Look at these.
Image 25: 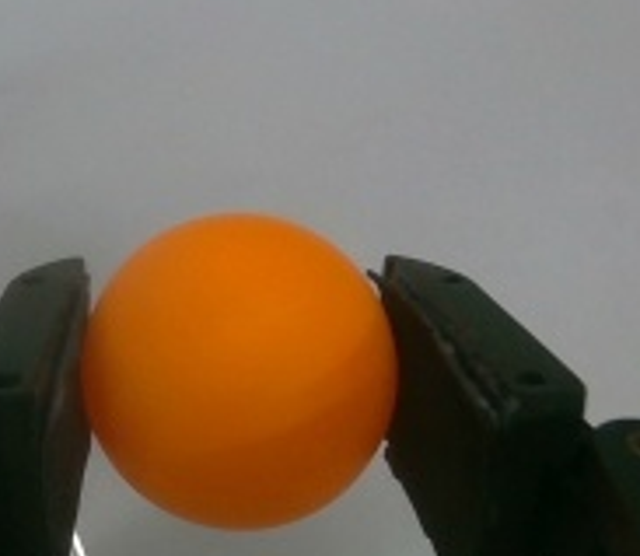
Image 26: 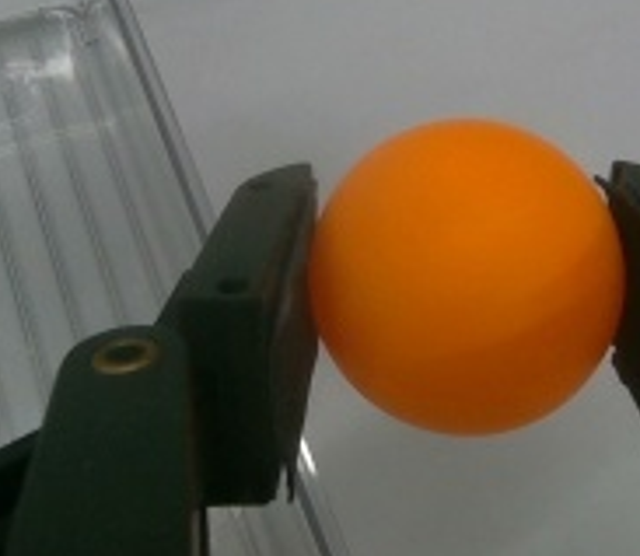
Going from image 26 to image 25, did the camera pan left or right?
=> right
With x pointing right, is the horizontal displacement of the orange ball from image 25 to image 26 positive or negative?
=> positive
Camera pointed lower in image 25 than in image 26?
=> no
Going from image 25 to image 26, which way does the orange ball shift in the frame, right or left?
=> right
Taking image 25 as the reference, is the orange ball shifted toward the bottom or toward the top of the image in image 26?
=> toward the top
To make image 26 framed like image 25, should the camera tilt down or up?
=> up
